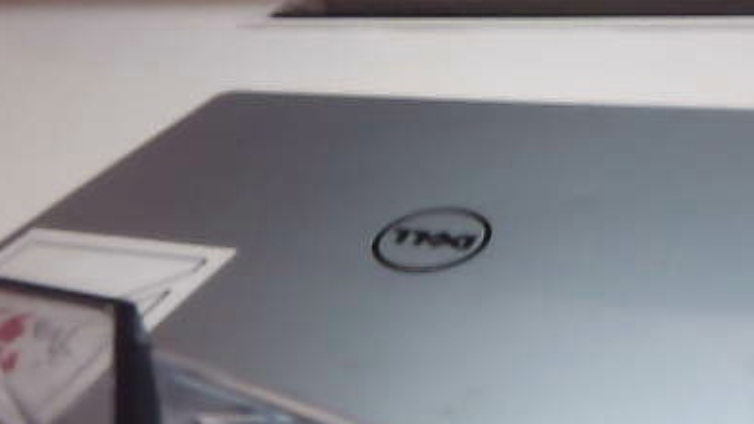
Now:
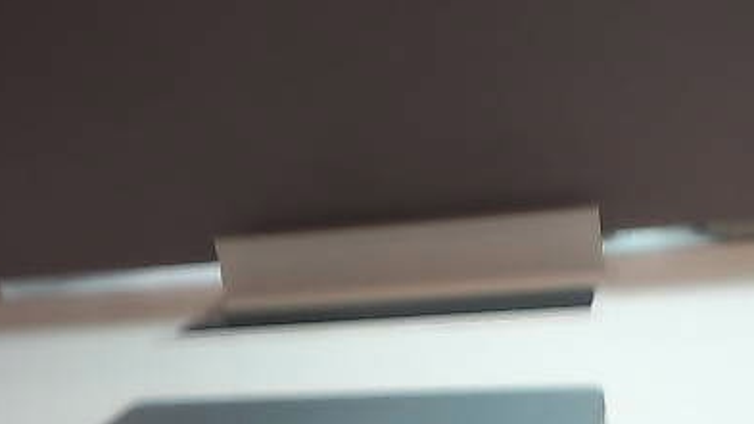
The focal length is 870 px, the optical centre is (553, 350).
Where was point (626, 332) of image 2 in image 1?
out of view
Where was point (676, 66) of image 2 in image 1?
out of view
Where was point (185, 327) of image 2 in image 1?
[276, 12]
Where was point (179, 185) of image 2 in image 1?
out of view
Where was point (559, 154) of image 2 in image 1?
out of view
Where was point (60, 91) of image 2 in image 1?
out of view
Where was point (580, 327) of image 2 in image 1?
out of view
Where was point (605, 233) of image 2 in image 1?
out of view
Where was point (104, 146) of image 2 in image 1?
out of view
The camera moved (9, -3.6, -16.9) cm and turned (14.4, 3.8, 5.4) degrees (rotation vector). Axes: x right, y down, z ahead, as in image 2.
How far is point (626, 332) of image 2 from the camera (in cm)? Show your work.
Same point in image 1: out of view, so can't triangulate
Depth by eye ≈ 63.2 cm
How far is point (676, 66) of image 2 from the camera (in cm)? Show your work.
Same point in image 1: out of view, so can't triangulate
Depth by eye ≈ 70.5 cm
